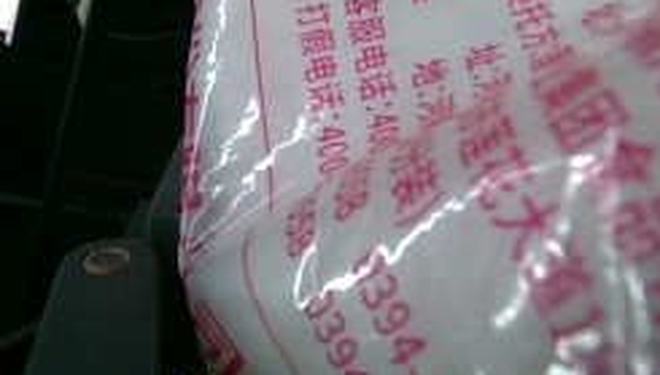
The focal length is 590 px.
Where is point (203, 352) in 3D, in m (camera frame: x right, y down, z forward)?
(-0.018, 0.023, 0.082)

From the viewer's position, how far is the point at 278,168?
8.9 cm

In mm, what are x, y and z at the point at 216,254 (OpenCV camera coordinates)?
(-16, 9, 82)

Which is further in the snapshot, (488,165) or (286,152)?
(286,152)

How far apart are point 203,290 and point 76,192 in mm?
1931

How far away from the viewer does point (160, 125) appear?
1.768m

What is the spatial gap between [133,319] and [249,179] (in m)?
0.029

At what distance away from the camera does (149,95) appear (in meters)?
1.699

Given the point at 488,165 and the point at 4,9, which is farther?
the point at 4,9

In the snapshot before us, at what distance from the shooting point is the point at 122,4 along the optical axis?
159.1 cm

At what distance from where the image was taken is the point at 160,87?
1.916 meters

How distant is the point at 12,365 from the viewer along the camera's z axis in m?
0.071

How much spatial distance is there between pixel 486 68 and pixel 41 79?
179.6 cm

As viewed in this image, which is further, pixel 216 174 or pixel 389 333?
pixel 216 174

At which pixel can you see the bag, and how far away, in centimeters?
[553,182], 6.0 centimeters

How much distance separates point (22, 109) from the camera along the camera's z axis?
165.7 centimetres

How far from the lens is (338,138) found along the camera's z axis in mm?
89

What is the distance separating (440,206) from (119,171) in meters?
1.960
